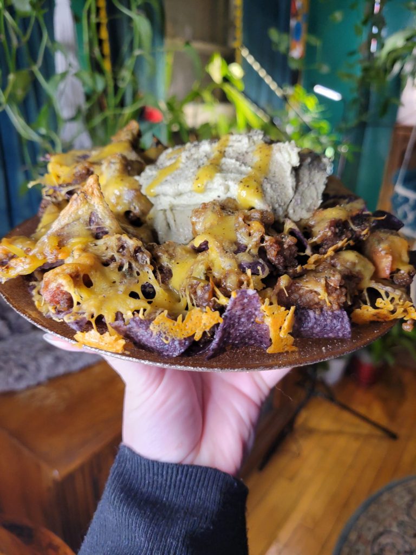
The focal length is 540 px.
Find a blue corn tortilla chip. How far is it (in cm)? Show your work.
Pixel: (149, 338)
Edge pixels: (112, 322), (185, 350)
Size in pixels = √((185 − 112)² + (350 − 322)²) = 78 px
Actual size ≈ 4.3 cm
Depth = focal length × actual size ÷ size in pixels = 540 × 4.3 ÷ 78 = 29.8 cm
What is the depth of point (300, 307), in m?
0.317
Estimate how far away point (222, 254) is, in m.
0.313
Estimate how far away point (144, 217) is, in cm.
37.0
